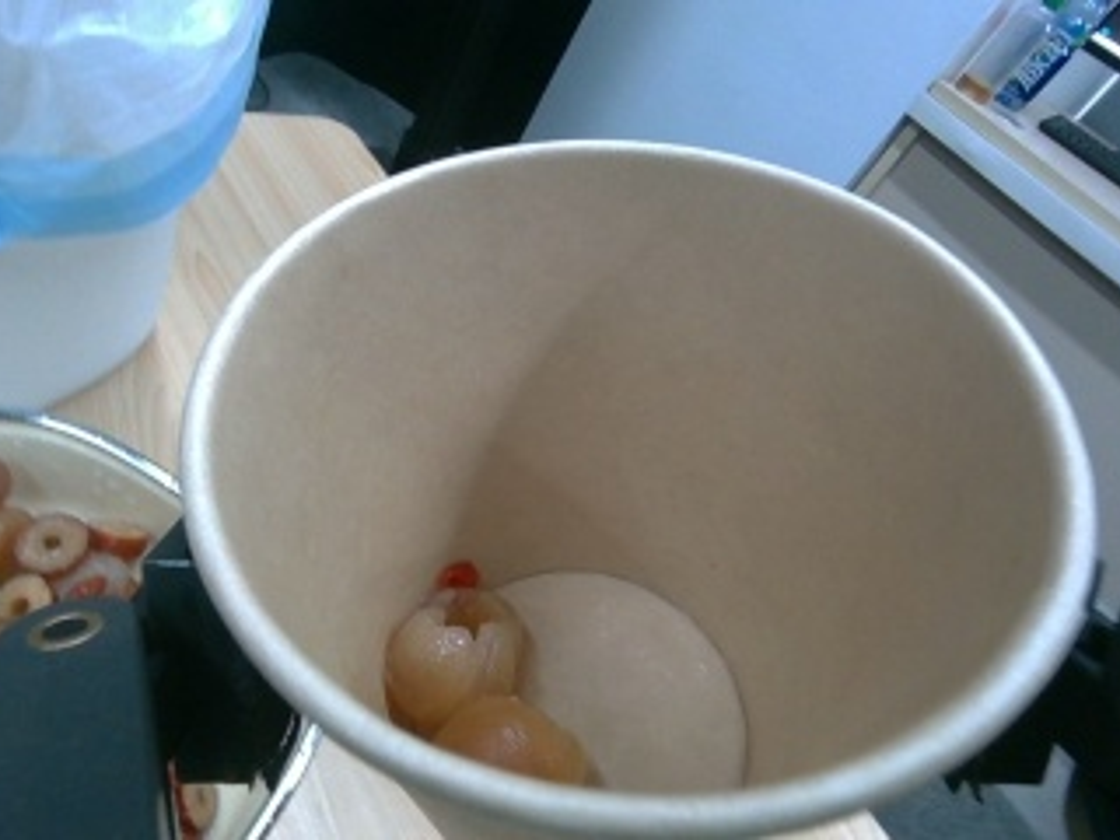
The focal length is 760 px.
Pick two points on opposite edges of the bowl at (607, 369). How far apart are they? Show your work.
Physical span ≈ 7.9 cm
Edges: (187, 488), (1090, 488)
Span in pixels = 1090 − 187 = 903 px
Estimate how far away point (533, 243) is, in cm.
11.0
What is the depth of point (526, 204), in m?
0.103
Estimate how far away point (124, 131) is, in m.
0.230
